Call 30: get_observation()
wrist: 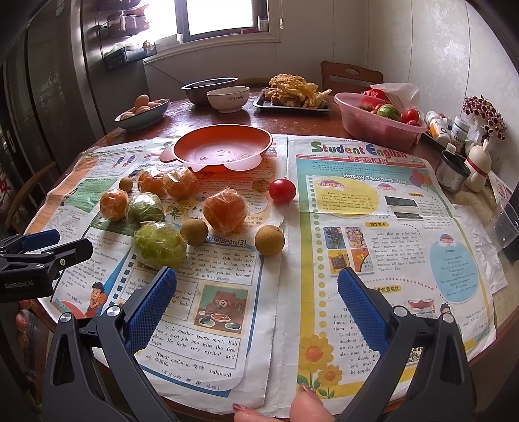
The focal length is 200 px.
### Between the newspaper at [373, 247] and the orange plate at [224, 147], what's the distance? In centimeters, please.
approx 26.1 centimeters

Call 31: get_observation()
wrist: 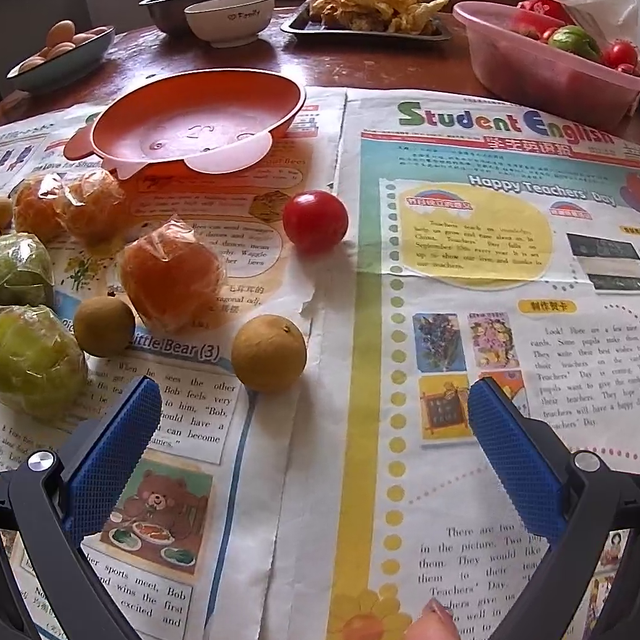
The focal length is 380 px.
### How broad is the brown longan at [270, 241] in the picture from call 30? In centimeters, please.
roughly 2.5 centimeters

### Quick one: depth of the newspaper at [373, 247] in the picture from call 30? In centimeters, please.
I'd estimate 17.1 centimeters.

